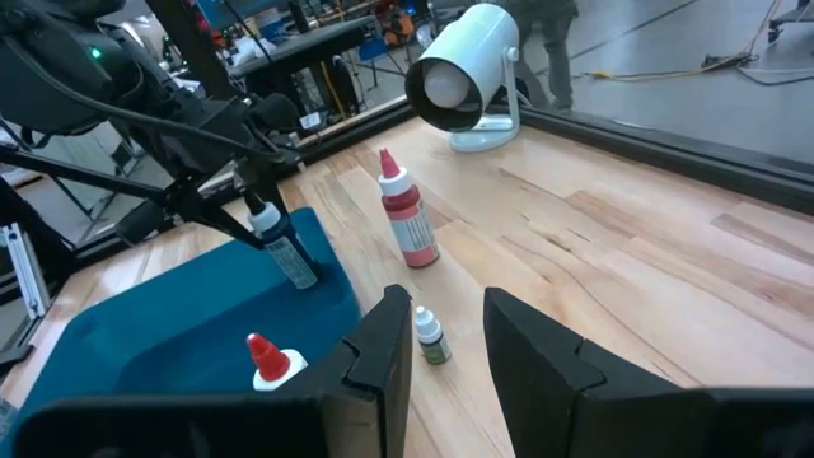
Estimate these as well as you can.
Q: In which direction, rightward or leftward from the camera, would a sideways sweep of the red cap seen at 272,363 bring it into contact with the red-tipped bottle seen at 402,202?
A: rightward
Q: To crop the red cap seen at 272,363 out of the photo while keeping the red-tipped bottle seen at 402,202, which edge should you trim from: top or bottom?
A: bottom
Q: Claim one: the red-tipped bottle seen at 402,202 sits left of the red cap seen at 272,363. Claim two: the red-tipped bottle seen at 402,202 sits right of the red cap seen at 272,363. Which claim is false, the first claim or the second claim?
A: the first claim
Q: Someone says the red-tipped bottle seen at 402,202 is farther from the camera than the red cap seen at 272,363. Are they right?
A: yes
